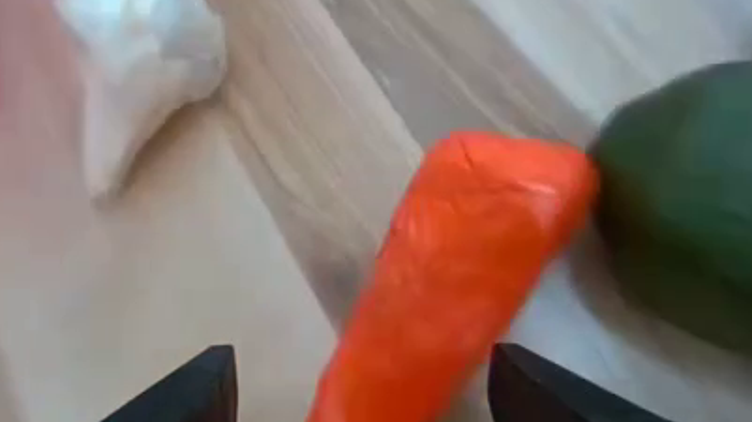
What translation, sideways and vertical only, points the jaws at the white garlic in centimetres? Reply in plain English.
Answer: Pointing the fingers straight at the white garlic calls for a shift of 5 cm to the left and 6 cm up.
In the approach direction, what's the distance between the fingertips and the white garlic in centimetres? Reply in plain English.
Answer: The approach depth from the fingertips to the white garlic is about 7 cm.
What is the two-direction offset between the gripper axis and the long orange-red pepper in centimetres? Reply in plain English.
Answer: The planar move that aligns the end effector with the long orange-red pepper is 1 cm to the right and 0 cm up.
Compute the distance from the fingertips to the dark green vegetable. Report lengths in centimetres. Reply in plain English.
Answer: Right now, the dark green vegetable is 7 cm from the gripper tips.
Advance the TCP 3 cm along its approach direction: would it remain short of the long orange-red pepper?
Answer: No.
